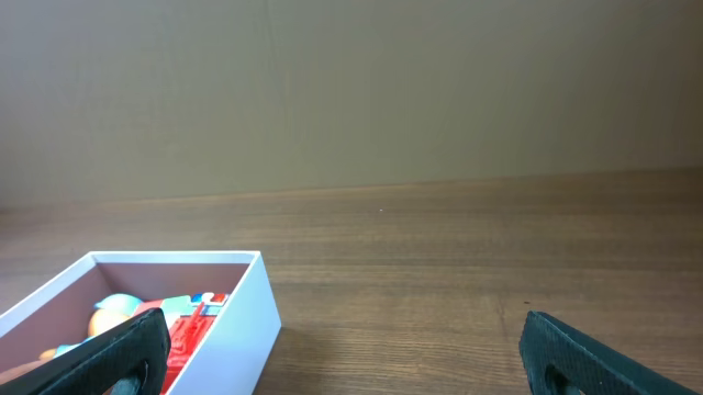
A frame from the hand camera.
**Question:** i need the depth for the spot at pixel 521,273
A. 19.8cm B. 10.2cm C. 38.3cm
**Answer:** C

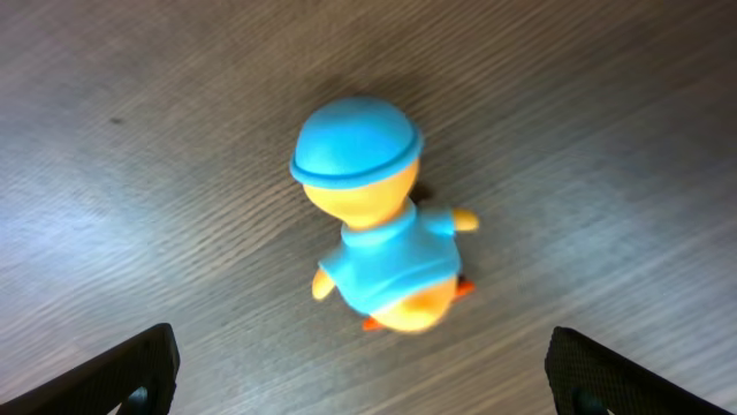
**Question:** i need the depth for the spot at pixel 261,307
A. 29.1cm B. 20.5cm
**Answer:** B

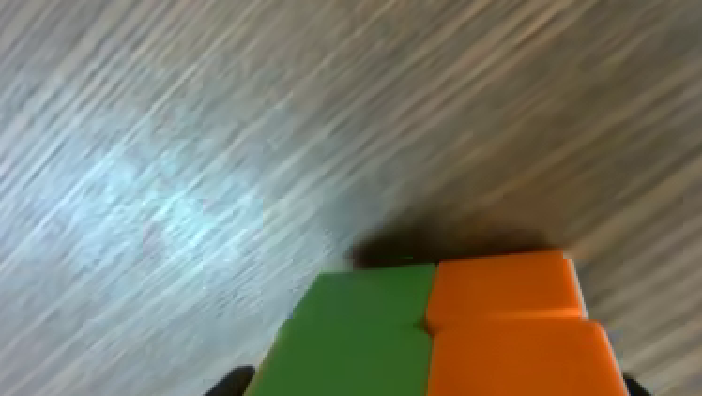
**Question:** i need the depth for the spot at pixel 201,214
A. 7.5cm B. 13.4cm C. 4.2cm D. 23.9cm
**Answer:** B

